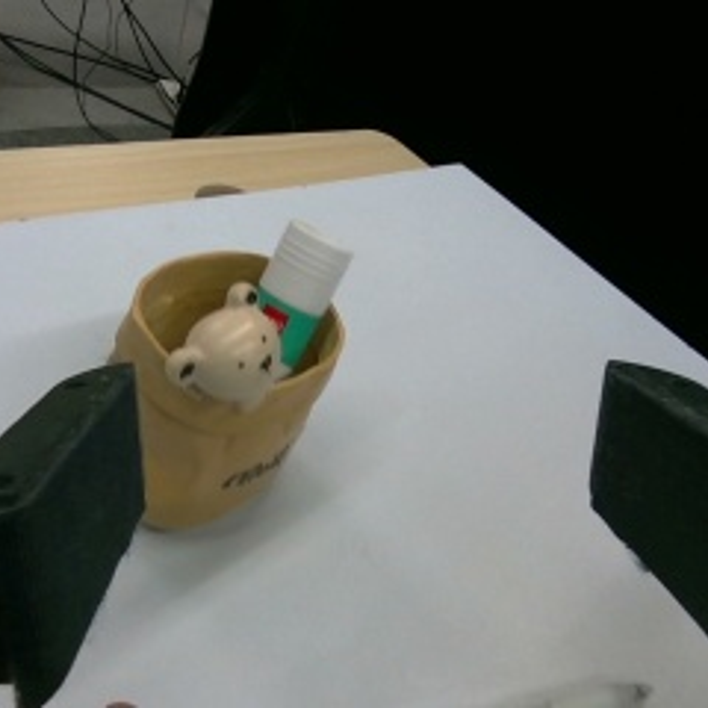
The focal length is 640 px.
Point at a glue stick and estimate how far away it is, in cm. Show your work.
Location: (293, 290)
Edges: (260, 279), (326, 312)
Size in the image = √((326 - 260)² + (312 - 279)²) = 74 px
Real size ≈ 2.5 cm
Depth = focal length × real size / size in the image = 640 × 2.5 / 74 = 21.6 cm
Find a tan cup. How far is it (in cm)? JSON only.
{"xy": [225, 399], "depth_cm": 18.8}
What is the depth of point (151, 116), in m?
1.81
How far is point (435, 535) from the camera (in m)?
0.28
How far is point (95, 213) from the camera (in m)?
0.36
